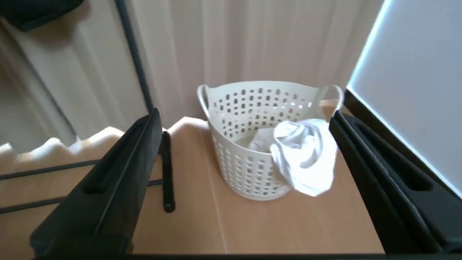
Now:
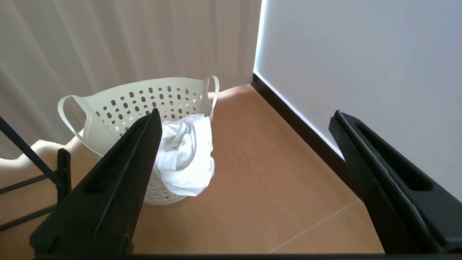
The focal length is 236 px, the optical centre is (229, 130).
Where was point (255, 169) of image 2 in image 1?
[345, 184]
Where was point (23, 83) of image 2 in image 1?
[157, 69]
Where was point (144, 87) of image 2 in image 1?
[256, 86]
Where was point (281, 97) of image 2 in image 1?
[376, 116]
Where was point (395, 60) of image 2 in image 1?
out of view
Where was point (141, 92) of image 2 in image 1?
[251, 91]
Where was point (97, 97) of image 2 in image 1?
[218, 90]
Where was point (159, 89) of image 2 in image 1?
[269, 90]
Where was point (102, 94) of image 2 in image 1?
[222, 88]
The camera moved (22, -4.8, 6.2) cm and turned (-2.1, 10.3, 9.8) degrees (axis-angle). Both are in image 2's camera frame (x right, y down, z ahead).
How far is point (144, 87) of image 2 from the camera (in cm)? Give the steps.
In image 1: (256, 86)
Lens distortion: small
Corrected for the turn = (256, 86) rotated by (2.1, -10.3, -9.8) degrees = (205, 77)
Shift in x = 205 - 144 = 61 px
Pixels from centre = 205 - 229 = -24 px
Depth = (focal length * move right - pixels from centre * move ahead) / shift = (236 * 22 - (-24) * 6.2) / 61 = (5192 - (-148.8)) / 61 = 5340.8 / 61 = 87.6 cm
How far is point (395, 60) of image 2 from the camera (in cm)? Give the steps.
In image 1: out of view, so can't triangulate
Depth by eye ≈ 64.6 cm
